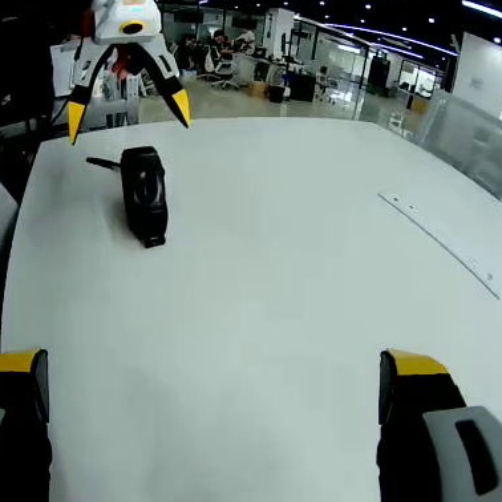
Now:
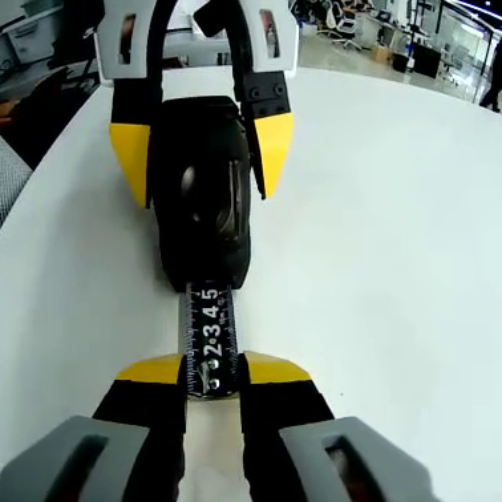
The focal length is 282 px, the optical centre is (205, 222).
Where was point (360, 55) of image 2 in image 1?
[238, 93]
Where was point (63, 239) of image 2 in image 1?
[63, 233]
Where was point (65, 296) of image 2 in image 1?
[77, 256]
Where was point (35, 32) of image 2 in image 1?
out of view
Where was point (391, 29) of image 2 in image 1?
[266, 64]
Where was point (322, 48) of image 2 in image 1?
[201, 91]
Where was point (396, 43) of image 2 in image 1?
[272, 76]
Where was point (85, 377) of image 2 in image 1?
[103, 284]
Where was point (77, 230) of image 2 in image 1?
[70, 227]
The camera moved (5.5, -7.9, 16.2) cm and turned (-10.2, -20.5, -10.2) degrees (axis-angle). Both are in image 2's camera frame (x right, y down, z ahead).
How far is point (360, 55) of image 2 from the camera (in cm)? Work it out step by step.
Same point in image 1: (238, 93)
Lens distortion: too large to triangulate
Depth by eye ≈ 320.6 cm
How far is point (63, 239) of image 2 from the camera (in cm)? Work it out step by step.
Same point in image 1: (63, 233)
Lens distortion: too large to triangulate
Depth by eye ≈ 18.6 cm
